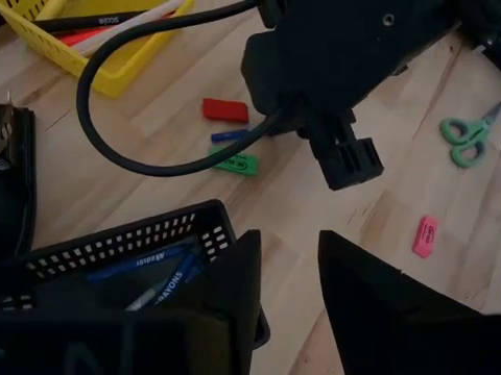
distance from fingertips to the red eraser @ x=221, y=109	0.260 metres.
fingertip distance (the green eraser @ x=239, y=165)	0.231 metres.
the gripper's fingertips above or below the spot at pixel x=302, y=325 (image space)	Above.
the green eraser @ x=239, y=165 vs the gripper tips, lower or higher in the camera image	Higher.
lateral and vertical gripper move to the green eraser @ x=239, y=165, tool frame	Left: 0.035 metres, then down: 0.035 metres.
